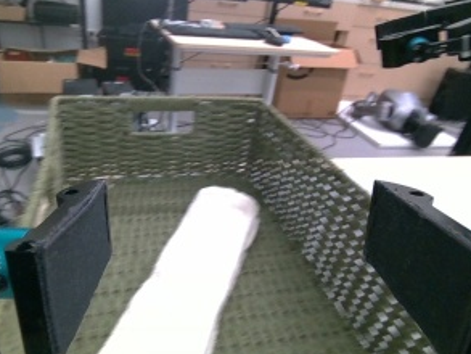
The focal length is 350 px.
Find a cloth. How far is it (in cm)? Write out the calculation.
Location: (192, 287)
Edge pixels: (149, 274), (219, 318)
Apparent span = sqrt((219 - 149)**2 + (318 - 274)**2) = 83 px
Real span ~ 7.4 cm
Depth = focal length * real span / apparent span = 350 * 7.4 / 83 = 31.2 cm
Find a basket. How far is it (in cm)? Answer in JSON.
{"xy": [159, 144], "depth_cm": 45.9}
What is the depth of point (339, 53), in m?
2.414
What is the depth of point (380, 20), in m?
2.738
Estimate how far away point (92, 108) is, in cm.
41.4
